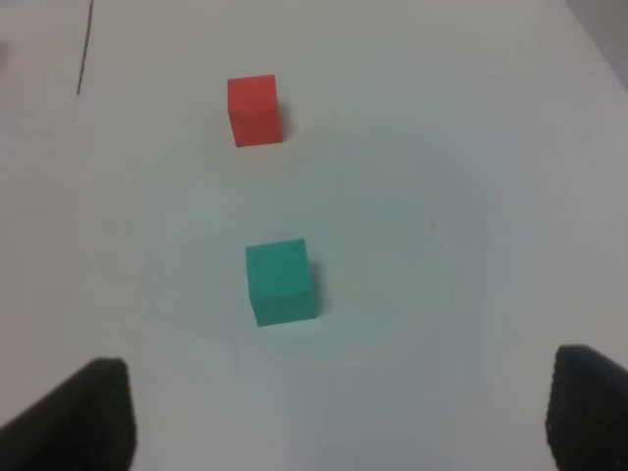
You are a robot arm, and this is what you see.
[request] Need the closer of point 406,134 and point 412,314 to the camera.
[reply] point 412,314
[request] Tell me the distance from the viewpoint to point 452,78. Roughly is fine.
[reply] 57 cm
[request] I'm trying to tell which is farther from the camera, the matte green cube or point 129,35. Write "null" for anything that's not in the picture.
[reply] point 129,35
